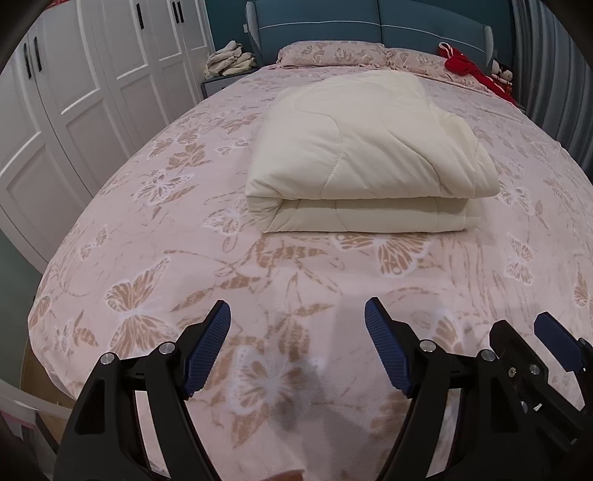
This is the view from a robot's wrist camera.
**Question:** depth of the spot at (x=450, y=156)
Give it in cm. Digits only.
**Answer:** 15.5

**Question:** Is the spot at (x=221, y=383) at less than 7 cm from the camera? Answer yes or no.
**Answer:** No

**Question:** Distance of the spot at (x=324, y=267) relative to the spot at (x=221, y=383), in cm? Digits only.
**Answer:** 14.5

